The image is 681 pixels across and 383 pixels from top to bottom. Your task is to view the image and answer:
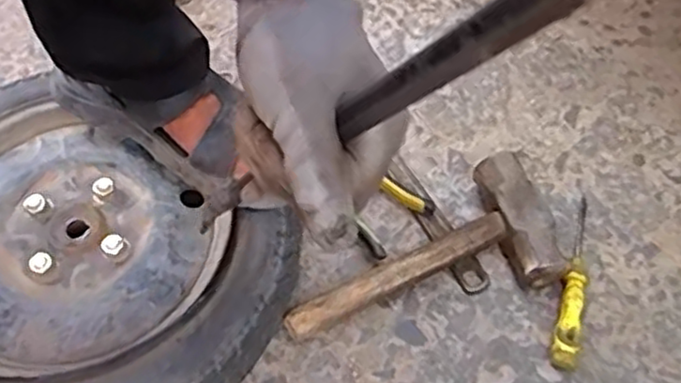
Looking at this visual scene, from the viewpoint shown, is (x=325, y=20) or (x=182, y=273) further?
(x=182, y=273)

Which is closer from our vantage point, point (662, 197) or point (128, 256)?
point (128, 256)

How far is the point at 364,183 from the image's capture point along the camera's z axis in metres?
0.324

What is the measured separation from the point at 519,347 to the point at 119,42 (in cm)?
47.7

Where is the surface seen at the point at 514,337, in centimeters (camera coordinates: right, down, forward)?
(17.6, 14.7, 71.1)

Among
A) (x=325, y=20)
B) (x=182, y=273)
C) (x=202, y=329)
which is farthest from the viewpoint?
(x=182, y=273)

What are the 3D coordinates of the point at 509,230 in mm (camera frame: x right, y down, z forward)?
(176, 40, 732)

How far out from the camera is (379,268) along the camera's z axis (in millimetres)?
708

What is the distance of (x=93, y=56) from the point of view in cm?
63.6

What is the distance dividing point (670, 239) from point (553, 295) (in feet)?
0.522

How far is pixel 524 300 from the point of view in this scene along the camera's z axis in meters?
0.735

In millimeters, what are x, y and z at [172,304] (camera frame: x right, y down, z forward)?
(-160, 108, 671)

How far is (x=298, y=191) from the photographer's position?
30.1 centimetres

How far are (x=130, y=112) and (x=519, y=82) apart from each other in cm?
48.2

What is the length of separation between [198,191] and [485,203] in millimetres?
318

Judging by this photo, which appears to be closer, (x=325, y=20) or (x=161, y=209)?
(x=325, y=20)

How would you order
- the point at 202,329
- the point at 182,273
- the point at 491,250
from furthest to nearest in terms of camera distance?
1. the point at 491,250
2. the point at 182,273
3. the point at 202,329

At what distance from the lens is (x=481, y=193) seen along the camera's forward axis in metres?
0.797

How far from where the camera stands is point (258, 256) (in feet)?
2.222

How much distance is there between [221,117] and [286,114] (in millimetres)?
425

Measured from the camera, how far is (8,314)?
0.661 meters

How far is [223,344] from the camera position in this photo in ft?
2.026

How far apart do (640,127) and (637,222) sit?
0.138 metres
